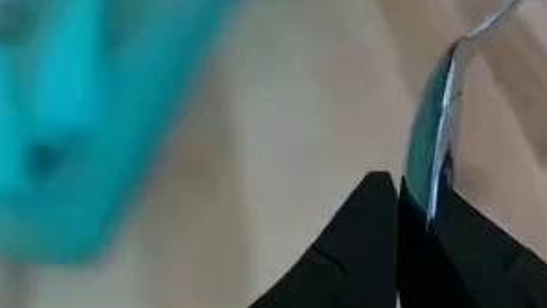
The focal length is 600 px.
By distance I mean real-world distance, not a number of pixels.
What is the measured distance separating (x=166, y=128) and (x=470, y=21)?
0.178m

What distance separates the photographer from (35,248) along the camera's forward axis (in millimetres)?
266

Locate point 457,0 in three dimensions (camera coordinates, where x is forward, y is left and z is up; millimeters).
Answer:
(339, -110, 91)

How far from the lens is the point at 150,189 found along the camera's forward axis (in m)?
0.289

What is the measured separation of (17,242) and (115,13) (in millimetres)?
155

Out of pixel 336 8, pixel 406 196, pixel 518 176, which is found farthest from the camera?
pixel 336 8

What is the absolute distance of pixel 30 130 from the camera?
11.72 inches

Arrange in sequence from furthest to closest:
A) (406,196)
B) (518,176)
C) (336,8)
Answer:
(336,8) → (518,176) → (406,196)

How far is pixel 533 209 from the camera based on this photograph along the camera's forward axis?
0.250 meters

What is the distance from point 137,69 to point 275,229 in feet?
0.367

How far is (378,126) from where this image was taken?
0.952 feet

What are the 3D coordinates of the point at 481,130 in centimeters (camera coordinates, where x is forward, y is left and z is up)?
(28.0, -10.1, 1.1)

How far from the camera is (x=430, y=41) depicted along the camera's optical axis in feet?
1.055

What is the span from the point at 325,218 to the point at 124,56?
15.2 cm

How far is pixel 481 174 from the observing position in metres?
0.265

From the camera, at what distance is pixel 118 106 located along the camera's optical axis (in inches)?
11.63

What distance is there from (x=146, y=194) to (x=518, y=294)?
240mm

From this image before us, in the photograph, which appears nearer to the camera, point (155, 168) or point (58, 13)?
point (155, 168)

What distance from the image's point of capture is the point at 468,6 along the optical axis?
13.18 inches

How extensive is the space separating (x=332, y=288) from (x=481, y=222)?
0.090 ft

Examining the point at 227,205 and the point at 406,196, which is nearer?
the point at 406,196

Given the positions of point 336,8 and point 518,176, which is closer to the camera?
point 518,176

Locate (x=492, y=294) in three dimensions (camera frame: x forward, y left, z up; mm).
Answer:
(63, -23, -15)
